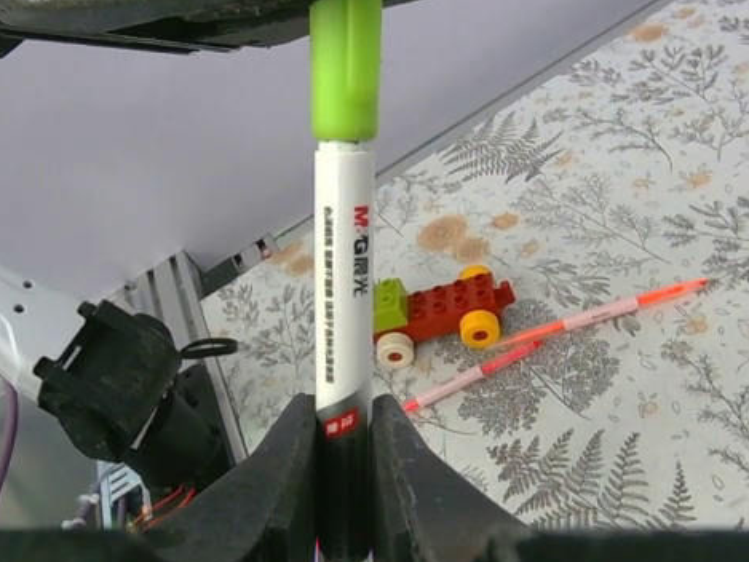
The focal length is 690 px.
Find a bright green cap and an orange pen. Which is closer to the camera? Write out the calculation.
Bright green cap: at (348, 11), depth ≈ 10.5 cm
Orange pen: at (617, 308), depth ≈ 45.6 cm
Comparison: 10.5 < 45.6
Answer: bright green cap
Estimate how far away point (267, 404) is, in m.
0.550
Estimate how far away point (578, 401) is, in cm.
43.0
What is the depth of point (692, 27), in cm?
64.4
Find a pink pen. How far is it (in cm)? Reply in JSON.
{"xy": [479, 371], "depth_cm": 46.9}
